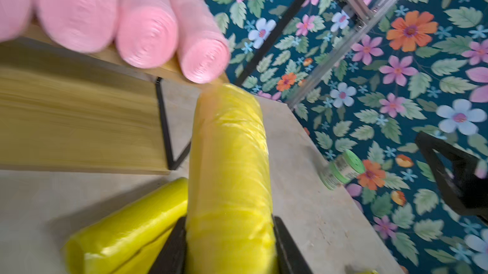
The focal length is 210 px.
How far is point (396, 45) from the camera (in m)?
0.690
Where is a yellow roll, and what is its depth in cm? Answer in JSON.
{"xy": [101, 246], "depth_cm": 19.2}
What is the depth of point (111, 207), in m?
0.262
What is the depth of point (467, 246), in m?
0.538
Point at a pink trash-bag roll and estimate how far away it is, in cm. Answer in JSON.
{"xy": [146, 38], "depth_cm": 16.2}
